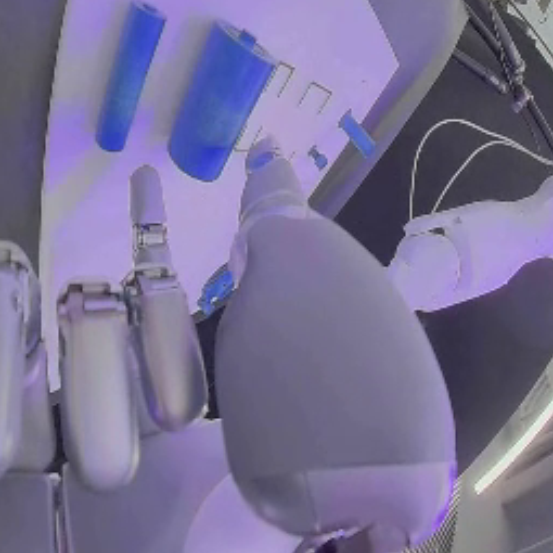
Query: Give me the depth of the point at (235, 74). Measure in cm.
Result: Somewhere near 11.5 centimetres.
Query: Estimate, in the real 3D scene, the distance from the point at (224, 14) to the point at (441, 98). Measure in cm.
Result: The distance is about 75.5 centimetres.
Query: What distance is the point at (3, 187) from the camera at, in cm?
Result: The camera is 8.7 centimetres from the point at (3, 187).
Query: Of the point at (441, 98) and the point at (72, 7), which has the smaller depth?
Result: That's the point at (72, 7).
Query: The point at (452, 328) — depth, in cm?
Result: The camera is 88.6 centimetres from the point at (452, 328).
Query: How far from the camera would you say the point at (224, 14) is, in cm?
Result: About 11.2 centimetres from the camera.
Query: How far from the camera would you say the point at (40, 230) is, in cm?
Result: About 11.7 centimetres.
